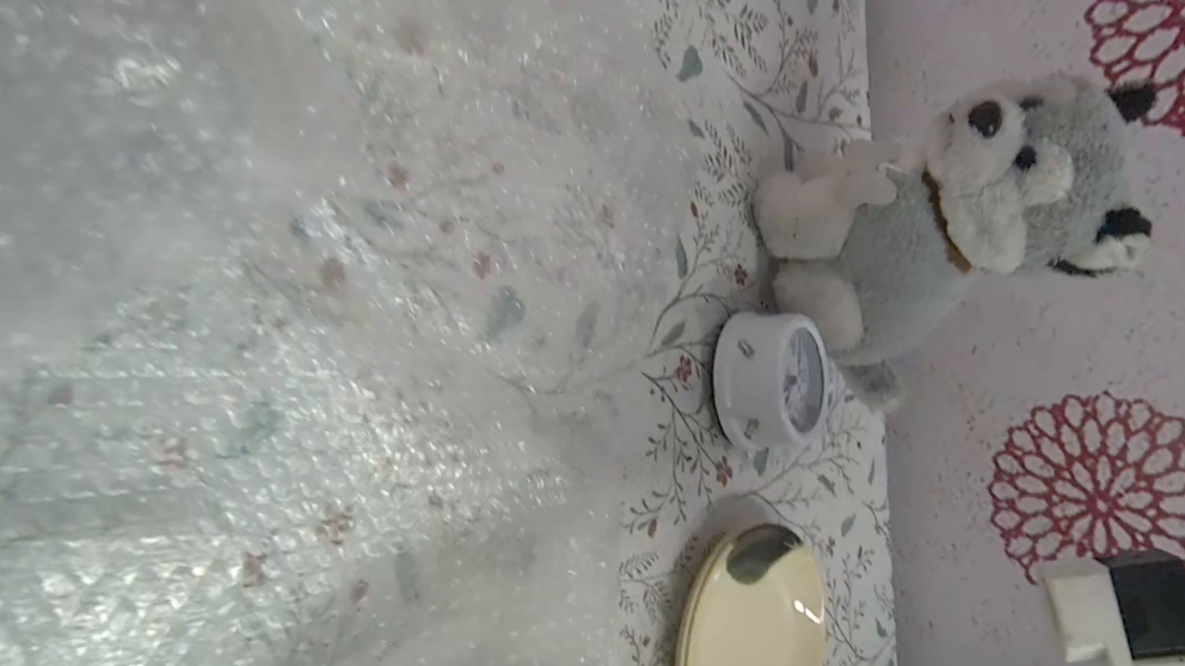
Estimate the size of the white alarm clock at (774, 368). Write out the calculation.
Physical span ≈ 7.7 cm
Edges: (774, 314), (774, 444)
Span in the image = 444 - 314 = 130 px
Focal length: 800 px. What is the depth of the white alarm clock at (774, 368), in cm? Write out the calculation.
Depth = focal length × physical span / span in the image = 800 × 7.7 / 130 = 47.4 cm
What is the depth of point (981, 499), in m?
0.74
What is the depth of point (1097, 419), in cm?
67.2
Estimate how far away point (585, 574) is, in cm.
40.3
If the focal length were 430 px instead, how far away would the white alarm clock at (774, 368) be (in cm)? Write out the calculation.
Depth = focal length × physical span / span in the image = 430 × 7.7 / 130 = 25.5 cm
